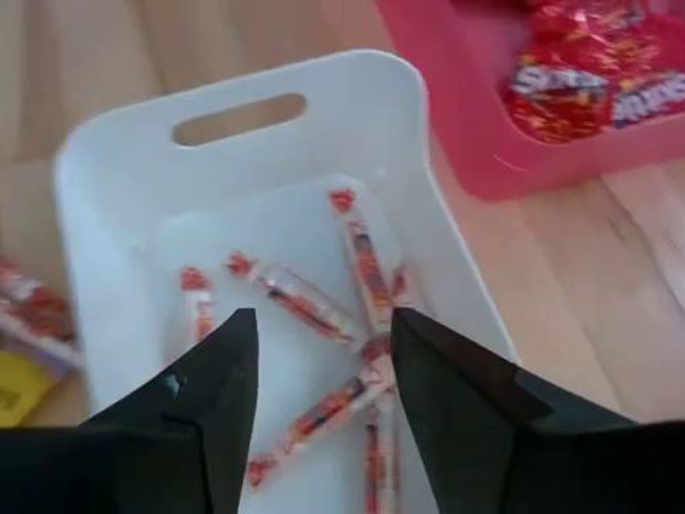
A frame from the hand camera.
In the wrist cam, what up/down offset separates the end effector's pointing axis from the white bin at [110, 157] in centimeters? Return JSON. Positive means up.
Answer:
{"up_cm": 2.8}
How much more forward travel do the fingers need to be level with the white bin in centimeters? Return JSON.
Answer:
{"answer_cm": 8.4}
Camera view: the white bin left or right of the gripper? Return JSON.
Answer:
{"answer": "left"}
